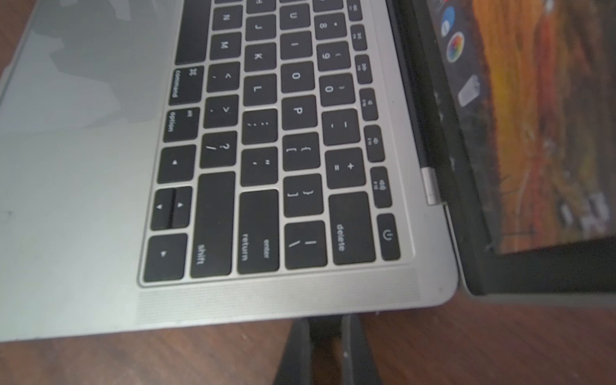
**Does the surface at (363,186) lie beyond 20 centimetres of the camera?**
Nope.

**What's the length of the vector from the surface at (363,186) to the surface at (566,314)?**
8.6 centimetres.

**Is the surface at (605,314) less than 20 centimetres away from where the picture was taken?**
Yep.

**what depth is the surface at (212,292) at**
9.9 centimetres.

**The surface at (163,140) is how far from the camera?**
11.8 centimetres.

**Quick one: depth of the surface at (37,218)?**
11.3 centimetres.

